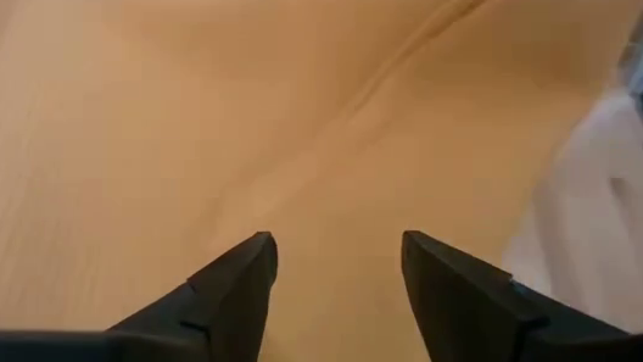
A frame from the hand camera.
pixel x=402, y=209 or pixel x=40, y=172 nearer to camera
Pixel x=40, y=172

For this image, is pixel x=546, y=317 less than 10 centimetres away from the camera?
Yes

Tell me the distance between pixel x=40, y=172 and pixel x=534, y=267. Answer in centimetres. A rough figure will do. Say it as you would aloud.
Twenty-seven centimetres

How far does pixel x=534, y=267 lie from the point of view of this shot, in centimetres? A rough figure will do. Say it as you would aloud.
Twenty-five centimetres

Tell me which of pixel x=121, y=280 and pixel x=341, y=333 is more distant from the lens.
Pixel x=341, y=333

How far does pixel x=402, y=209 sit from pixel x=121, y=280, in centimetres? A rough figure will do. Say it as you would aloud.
Fifteen centimetres

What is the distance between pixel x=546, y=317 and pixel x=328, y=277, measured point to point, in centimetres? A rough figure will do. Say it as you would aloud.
Thirteen centimetres

